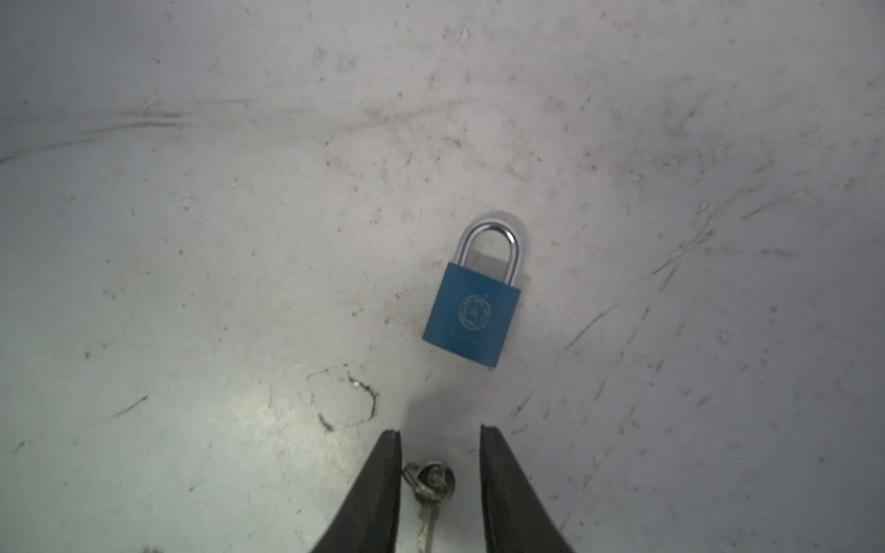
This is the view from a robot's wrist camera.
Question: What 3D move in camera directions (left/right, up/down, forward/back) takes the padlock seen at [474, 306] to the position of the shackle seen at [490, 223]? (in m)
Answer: right 0.006 metres, up 0.025 metres and forward 0.009 metres

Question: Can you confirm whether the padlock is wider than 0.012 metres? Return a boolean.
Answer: true

